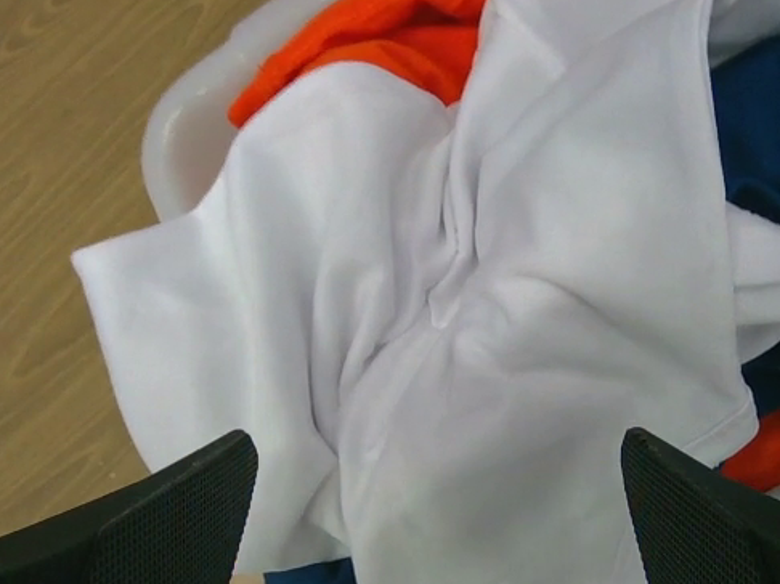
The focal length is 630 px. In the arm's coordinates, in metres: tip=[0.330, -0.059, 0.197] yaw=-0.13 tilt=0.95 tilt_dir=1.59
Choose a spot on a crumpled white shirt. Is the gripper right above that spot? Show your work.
Crumpled white shirt: at (488, 376)
Where the gripper would land: (463, 436)
Gap right in the picture ≈ 0.007 m
Gap up in the picture ≈ 0.018 m
Picture right, in the arm's axes = (cos(yaw), sin(yaw)) = (cos(-0.13), sin(-0.13)) = (0.992, -0.130)
Picture up, in the arm's axes = (-sin(yaw), cos(yaw)) = (0.130, 0.992)
Move = gap right × picture right + gap up × picture up = 0.007 × (0.992, -0.130) + 0.018 × (0.130, 0.992) = (0.009, 0.017) m
Target = tip + move = (0.330, -0.059) + (0.009, 0.017) = (0.339, -0.042) m
Length of the move = √(0.009² + 0.017²) = 0.019 m
Lined up (within 0.02 m)? 0.019 < 0.02, so yes
